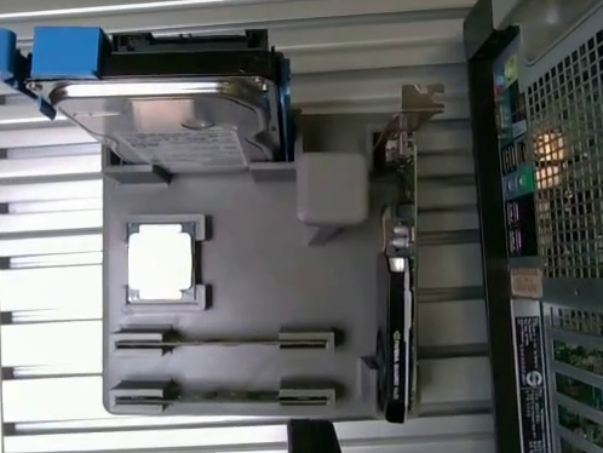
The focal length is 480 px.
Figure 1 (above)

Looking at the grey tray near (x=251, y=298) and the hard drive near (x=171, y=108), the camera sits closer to the hard drive.
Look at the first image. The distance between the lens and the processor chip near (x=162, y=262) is 31.3 centimeters.
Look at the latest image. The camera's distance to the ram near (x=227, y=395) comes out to 31.6 centimeters.
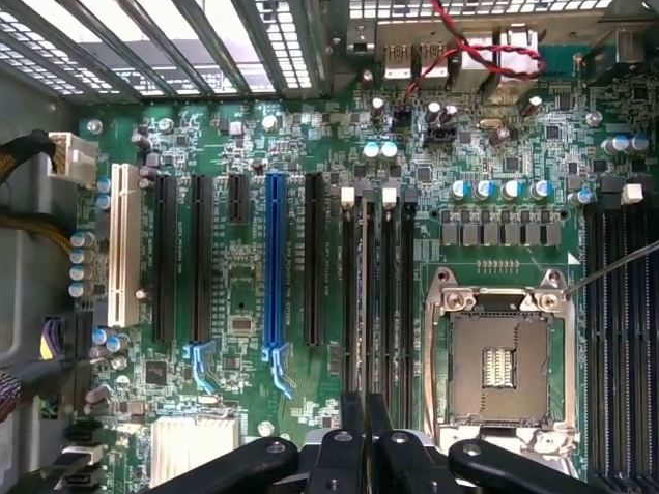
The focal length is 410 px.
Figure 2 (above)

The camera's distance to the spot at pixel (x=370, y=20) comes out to 18.5 centimeters.
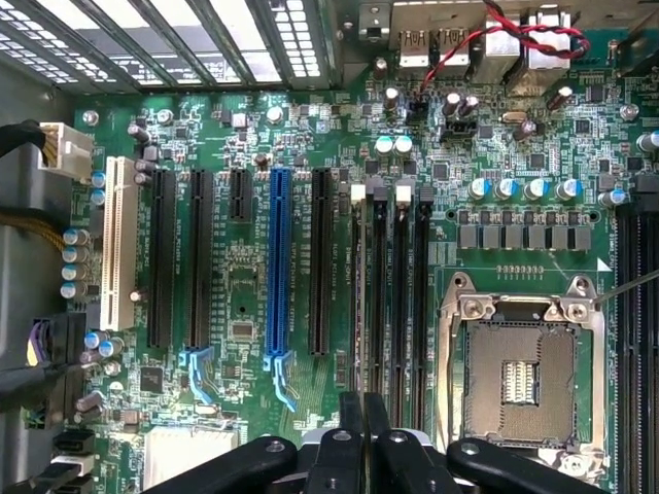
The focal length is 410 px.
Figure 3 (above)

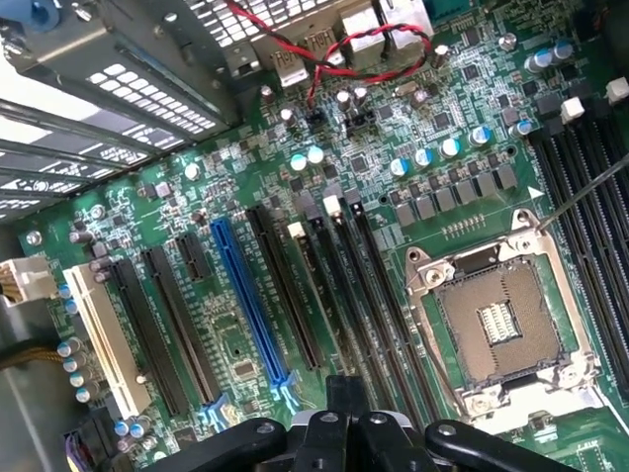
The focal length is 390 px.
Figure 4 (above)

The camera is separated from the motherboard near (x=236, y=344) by 21.3 centimeters.
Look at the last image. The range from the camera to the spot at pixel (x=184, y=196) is 21.0 centimeters.
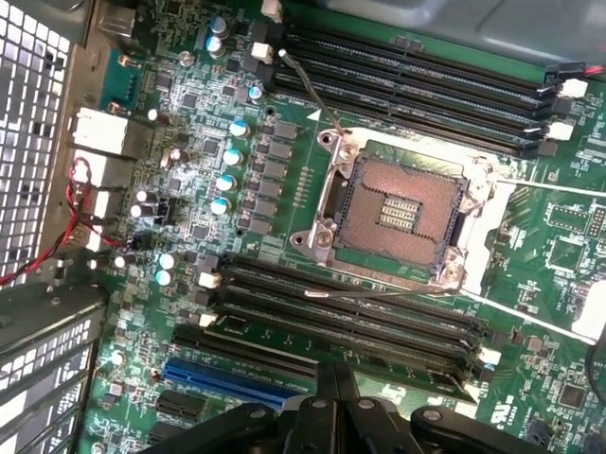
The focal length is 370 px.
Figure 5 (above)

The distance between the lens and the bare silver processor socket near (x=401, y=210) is 19.9 centimeters.
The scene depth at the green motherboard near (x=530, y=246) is 19.8 centimeters.
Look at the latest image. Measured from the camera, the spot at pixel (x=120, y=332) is 21.1 centimeters away.
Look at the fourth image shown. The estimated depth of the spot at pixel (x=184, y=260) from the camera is 20.0 centimeters.
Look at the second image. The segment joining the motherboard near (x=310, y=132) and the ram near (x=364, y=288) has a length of 8.9 centimeters.
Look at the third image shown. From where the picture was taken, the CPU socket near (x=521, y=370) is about 19.1 centimeters away.
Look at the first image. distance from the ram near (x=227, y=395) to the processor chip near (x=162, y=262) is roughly 10.1 centimeters
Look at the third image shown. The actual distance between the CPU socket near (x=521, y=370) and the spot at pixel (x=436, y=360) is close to 4.0 centimeters.
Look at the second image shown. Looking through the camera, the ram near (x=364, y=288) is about 21.4 centimeters away.
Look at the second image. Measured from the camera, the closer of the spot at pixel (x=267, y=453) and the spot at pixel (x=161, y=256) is the spot at pixel (x=267, y=453).
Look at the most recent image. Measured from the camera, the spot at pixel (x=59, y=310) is 18.0 centimeters away.
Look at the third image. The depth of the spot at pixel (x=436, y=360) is 19.5 centimeters.
